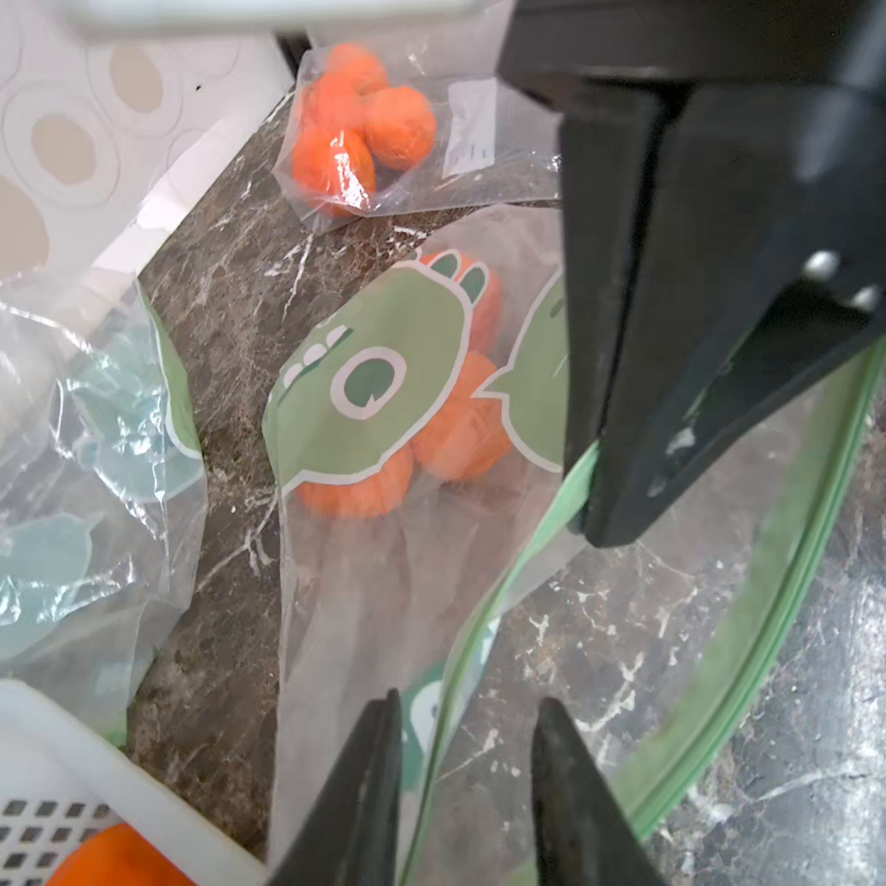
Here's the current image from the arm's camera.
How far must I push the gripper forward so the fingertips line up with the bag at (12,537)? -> 7 inches.
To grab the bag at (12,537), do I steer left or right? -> Left.
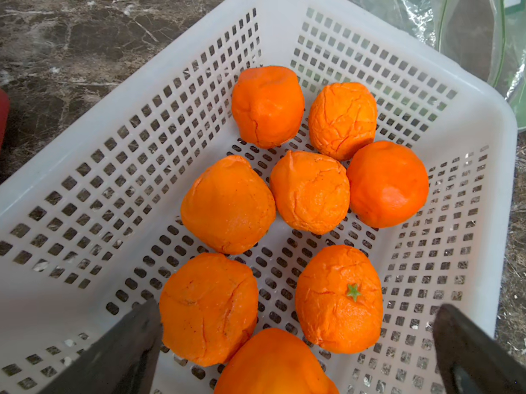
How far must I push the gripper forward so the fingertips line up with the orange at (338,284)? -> 3 inches.
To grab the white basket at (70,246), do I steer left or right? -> Left.
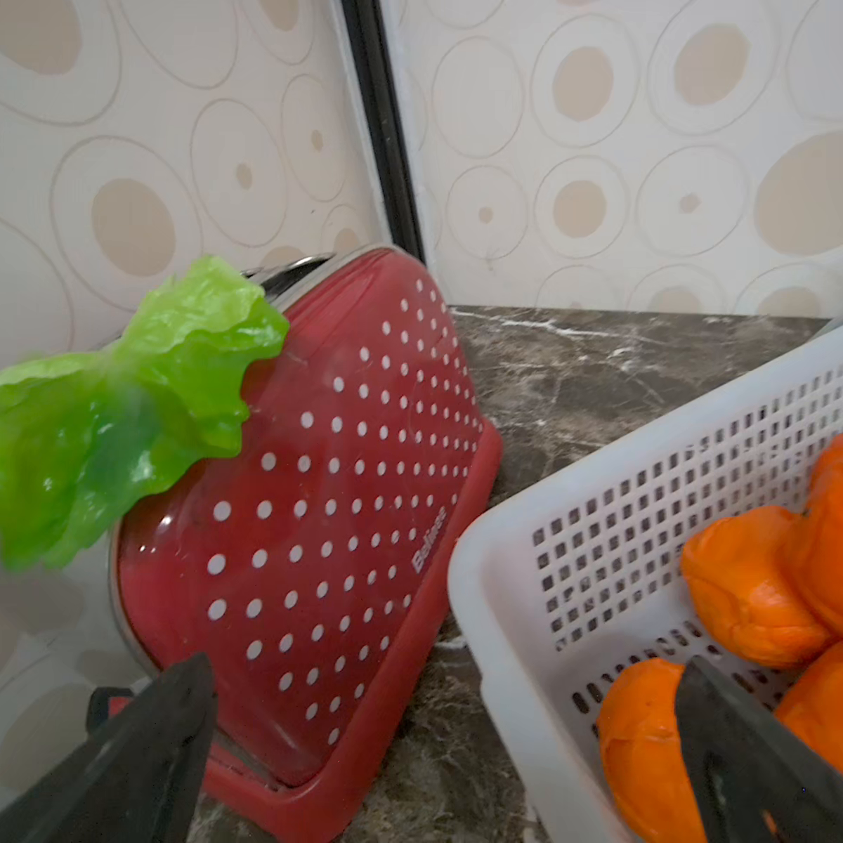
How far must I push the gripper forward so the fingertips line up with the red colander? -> 3 inches.
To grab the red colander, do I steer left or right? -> Left.
